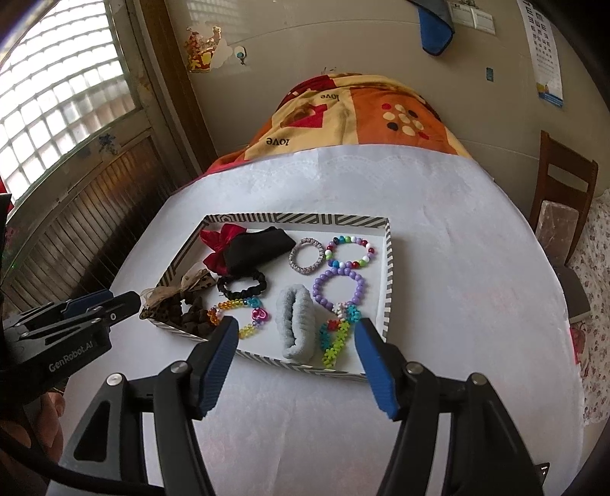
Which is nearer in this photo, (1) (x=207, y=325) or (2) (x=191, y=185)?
(1) (x=207, y=325)

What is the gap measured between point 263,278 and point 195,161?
26.56 inches

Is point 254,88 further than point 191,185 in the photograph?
Yes

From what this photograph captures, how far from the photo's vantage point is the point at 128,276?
407 millimetres

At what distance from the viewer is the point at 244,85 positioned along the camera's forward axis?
0.605 meters

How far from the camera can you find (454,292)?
256 mm

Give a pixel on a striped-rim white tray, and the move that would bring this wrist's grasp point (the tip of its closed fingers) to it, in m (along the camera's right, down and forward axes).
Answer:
(388,282), offset (0.110, -0.011, 0.131)

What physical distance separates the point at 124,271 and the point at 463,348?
0.619 m

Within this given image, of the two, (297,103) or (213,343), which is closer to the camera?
(213,343)

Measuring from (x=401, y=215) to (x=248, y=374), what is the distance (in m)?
0.334

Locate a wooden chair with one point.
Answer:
(564, 190)

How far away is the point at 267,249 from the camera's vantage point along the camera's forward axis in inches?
13.25

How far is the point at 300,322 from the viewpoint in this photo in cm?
23.1

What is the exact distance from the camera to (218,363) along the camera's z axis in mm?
86

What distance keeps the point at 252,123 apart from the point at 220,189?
40.3 cm

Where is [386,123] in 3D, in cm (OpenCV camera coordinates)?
(21.2, -31.6, 43.9)

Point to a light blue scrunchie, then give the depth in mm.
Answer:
(297, 324), 229 mm

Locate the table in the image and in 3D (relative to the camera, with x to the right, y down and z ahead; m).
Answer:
(457,267), at (0.235, 0.010, 0.278)

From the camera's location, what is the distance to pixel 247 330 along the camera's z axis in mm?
282

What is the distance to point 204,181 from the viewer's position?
508 mm

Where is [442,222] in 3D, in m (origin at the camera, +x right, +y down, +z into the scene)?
(0.251, -0.065, 0.336)
